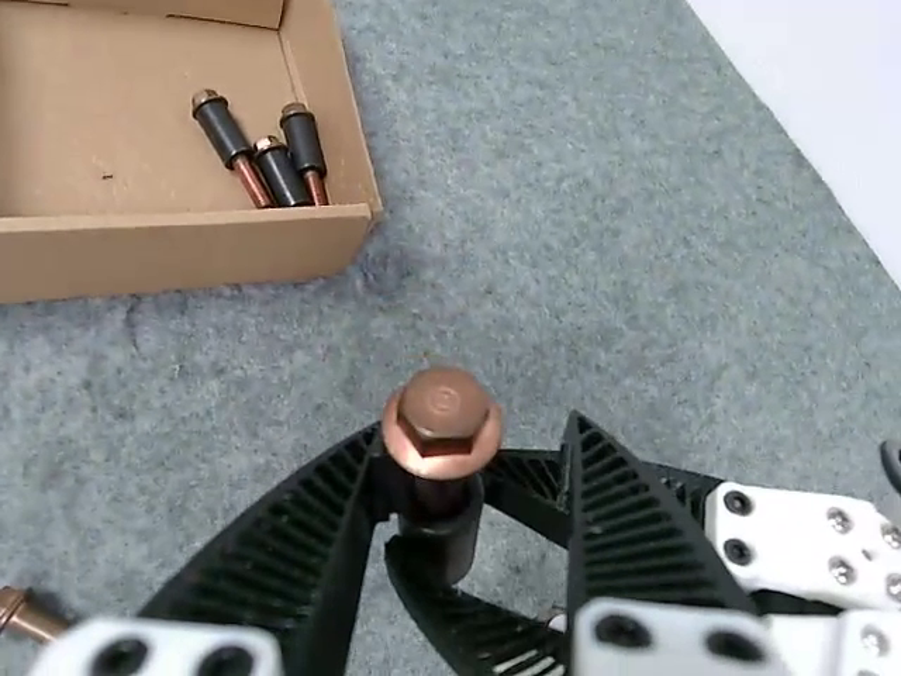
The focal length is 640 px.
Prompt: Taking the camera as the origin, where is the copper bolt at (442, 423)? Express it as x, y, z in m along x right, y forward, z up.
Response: 0.002, 0.111, -0.016

